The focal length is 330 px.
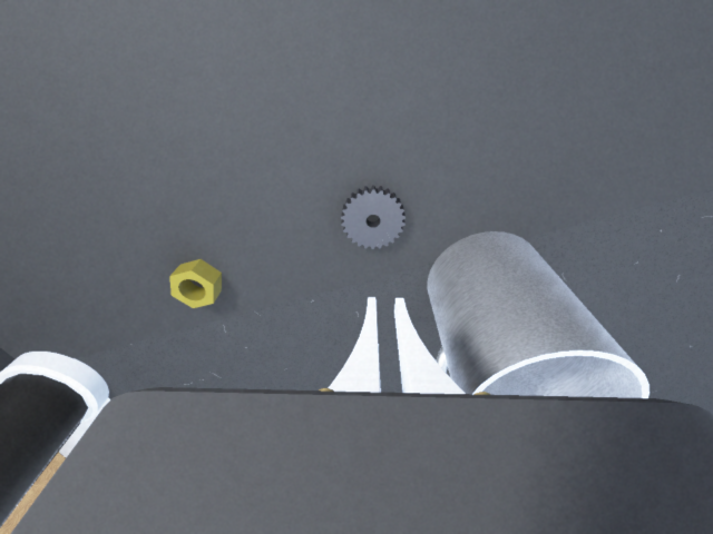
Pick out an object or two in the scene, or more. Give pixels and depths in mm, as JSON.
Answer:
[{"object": "mug", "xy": [521, 325], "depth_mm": 160}, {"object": "gear", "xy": [373, 206], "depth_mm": 220}, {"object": "nut", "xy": [193, 290], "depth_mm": 265}]

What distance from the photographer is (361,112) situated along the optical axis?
0.198 m

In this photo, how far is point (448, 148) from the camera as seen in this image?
0.208 m

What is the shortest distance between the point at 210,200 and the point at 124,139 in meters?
0.061

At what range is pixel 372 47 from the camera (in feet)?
0.591

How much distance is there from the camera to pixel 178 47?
18.2 centimetres

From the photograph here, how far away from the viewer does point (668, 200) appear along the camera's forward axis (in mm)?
223

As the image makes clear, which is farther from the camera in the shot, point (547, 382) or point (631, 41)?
point (547, 382)

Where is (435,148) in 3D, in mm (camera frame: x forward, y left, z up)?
(208, -50, 75)

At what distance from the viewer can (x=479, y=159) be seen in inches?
8.31

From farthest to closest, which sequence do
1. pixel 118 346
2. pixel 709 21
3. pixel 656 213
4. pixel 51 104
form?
pixel 118 346, pixel 656 213, pixel 51 104, pixel 709 21

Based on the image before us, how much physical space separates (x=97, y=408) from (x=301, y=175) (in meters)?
0.329

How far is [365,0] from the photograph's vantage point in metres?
0.170

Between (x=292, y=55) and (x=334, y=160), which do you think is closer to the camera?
(x=292, y=55)

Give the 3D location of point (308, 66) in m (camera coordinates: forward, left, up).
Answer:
(0.186, 0.027, 0.113)

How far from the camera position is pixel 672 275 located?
0.255 metres

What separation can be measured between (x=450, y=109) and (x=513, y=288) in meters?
0.111

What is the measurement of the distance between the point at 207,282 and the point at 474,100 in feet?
0.714
